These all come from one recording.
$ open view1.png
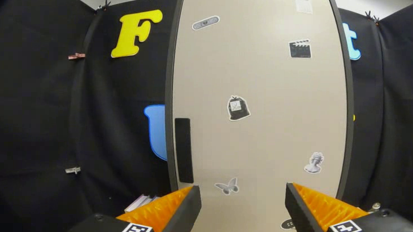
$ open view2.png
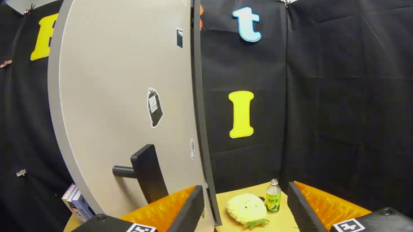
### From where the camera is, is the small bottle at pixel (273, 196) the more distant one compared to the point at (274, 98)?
No

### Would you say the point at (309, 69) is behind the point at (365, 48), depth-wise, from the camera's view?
Yes

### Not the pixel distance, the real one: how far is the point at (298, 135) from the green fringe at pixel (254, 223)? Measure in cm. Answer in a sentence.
Going straight from the point at (298, 135) to the green fringe at pixel (254, 223) covers 74.6 cm.

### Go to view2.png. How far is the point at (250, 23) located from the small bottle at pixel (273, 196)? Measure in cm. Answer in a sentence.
The estimated distance from the small bottle at pixel (273, 196) to the point at (250, 23) is 108.7 cm.

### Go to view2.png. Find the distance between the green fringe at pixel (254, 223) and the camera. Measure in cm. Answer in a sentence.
The estimated depth of the green fringe at pixel (254, 223) from the camera is 60.1 cm.

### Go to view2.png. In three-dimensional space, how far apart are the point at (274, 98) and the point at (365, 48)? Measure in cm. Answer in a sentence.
From the point at (274, 98) to the point at (365, 48) it is 66.8 cm.

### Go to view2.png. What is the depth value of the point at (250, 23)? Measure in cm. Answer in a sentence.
The photo places the point at (250, 23) at a depth of 98.0 cm.

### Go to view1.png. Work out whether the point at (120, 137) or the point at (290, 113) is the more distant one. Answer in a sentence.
Between the point at (120, 137) and the point at (290, 113), the more distant from the lens is the point at (120, 137).

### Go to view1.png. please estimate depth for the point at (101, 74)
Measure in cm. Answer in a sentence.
The distance from the camera to the point at (101, 74) is 91.2 cm.

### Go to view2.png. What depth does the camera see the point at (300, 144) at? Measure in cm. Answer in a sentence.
The z-distance from the camera to the point at (300, 144) is 109.7 cm.

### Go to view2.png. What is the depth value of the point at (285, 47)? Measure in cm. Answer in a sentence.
The depth of the point at (285, 47) is 108.2 cm.

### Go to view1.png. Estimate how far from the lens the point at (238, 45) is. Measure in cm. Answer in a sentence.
In camera coordinates, the point at (238, 45) has a depth of 33.3 cm.

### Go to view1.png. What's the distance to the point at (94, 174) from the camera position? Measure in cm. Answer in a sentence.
The camera sees the point at (94, 174) at a depth of 85.8 cm.

